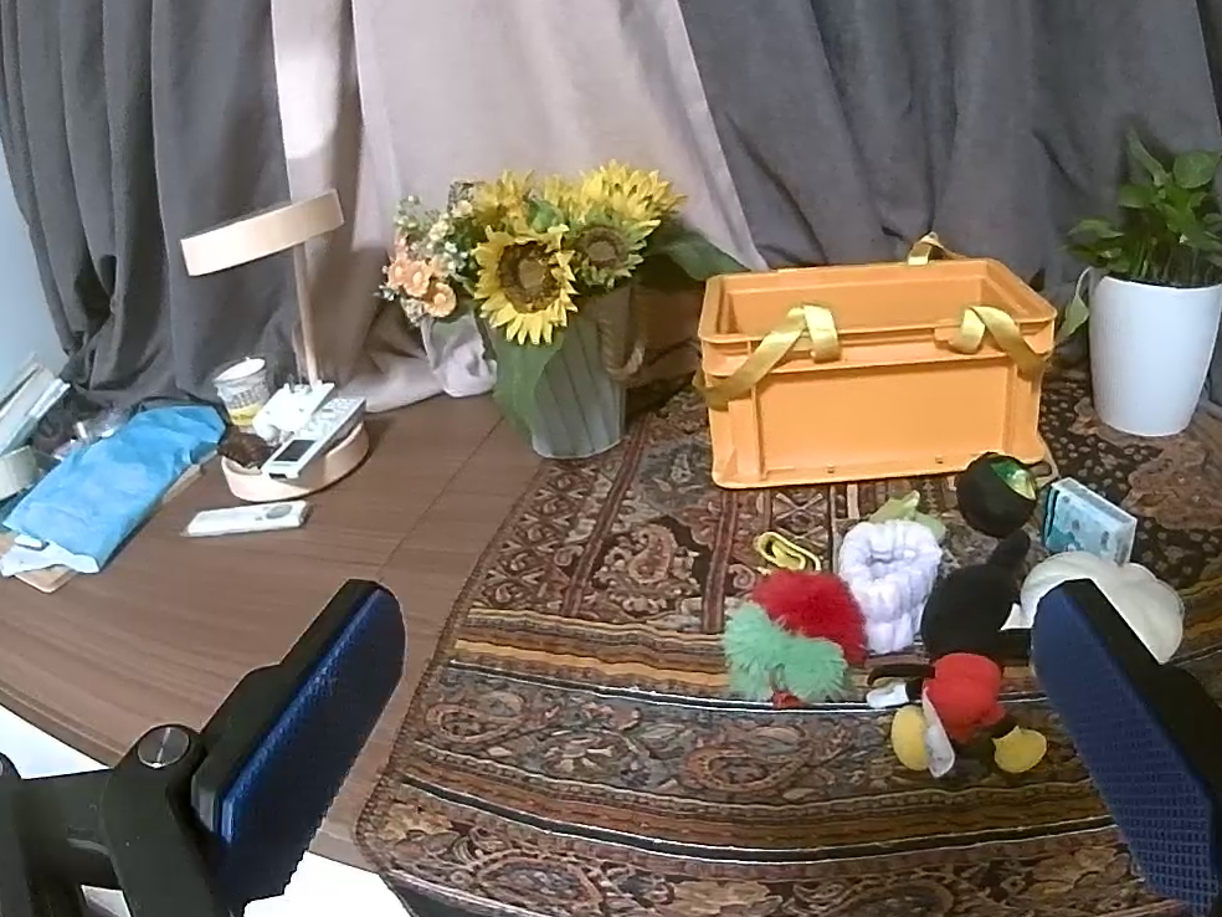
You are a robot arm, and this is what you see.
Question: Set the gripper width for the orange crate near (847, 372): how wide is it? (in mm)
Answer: About 286 mm

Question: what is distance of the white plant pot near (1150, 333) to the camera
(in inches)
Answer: About 24.3 in

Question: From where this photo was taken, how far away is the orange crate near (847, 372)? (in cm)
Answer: About 60.9 cm

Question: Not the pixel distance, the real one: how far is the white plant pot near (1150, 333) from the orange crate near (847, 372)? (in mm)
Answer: About 292 mm

